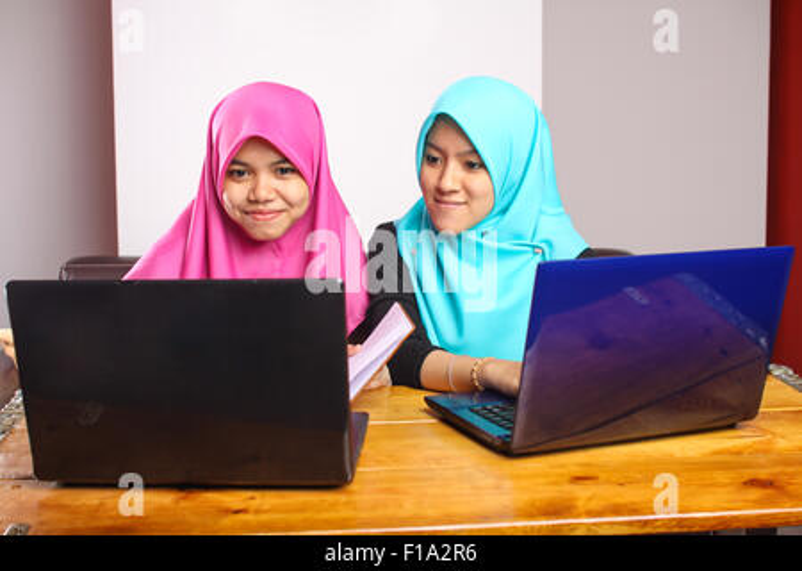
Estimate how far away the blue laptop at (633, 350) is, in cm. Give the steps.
Endpoints: (425, 398), (767, 368)
Real span ≈ 36.8 cm
Apparent span = √((767 − 425)² + (398 − 368)²) = 343 px
Focal length ≈ 630 px
Distance = focal length × real span ÷ apparent span = 630 × 36.8 ÷ 343 = 67.6 cm
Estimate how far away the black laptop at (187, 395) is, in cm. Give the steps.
Endpoints: (24, 413), (368, 415)
Real span ≈ 31.1 cm
Apparent span = √((368 − 24)² + (415 − 413)²) = 344 px
Distance = focal length × real span ÷ apparent span = 630 × 31.1 ÷ 344 = 57.0 cm
